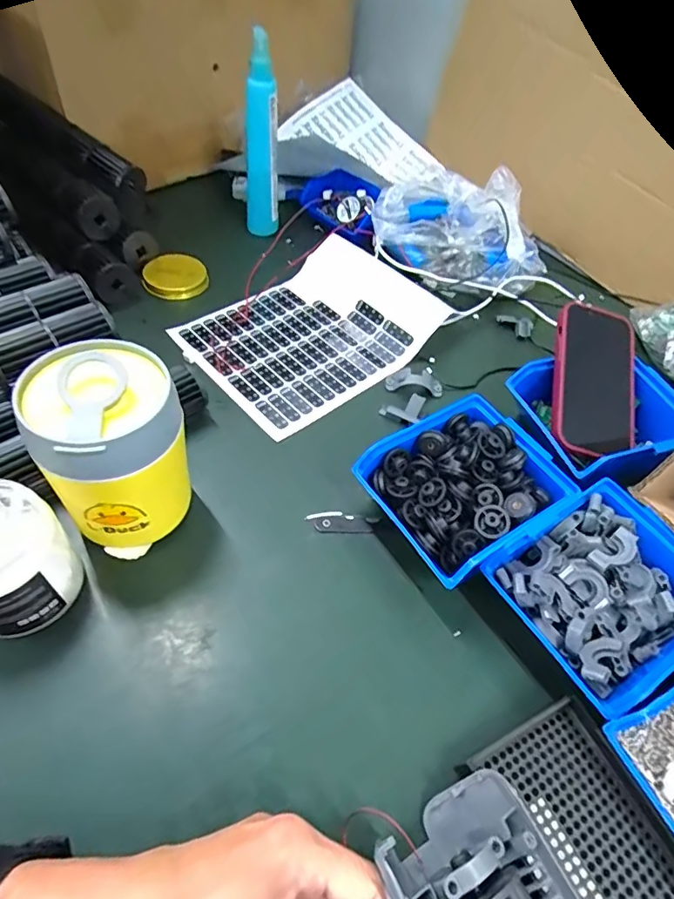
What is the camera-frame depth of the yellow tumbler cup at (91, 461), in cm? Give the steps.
Opposite edges: (112, 338), (113, 557)
Physical size across the view ≈ 15.2 cm
Size in the image = √((113 − 112)² + (557 − 338)²) = 219 px
Focal length ≈ 510 px
Distance from the camera = focal length × physical size / size in the image = 510 × 15.2 / 219 = 35.4 cm
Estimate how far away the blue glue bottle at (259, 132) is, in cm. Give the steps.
Opposite edges: (259, 25), (262, 237)
Physical size across the view ≈ 25.6 cm
Size in the image = √((262 − 259)² + (237 − 25)²) = 212 px
Distance from the camera = focal length × physical size / size in the image = 510 × 25.6 / 212 = 61.6 cm
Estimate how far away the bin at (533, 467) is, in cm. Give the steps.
Opposite edges: (398, 529), (521, 428)
Physical size across the view ≈ 12.6 cm
Size in the image = √((521 − 398)² + (529 − 428)²) = 159 px
Distance from the camera = focal length × physical size / size in the image = 510 × 12.6 / 159 = 40.4 cm
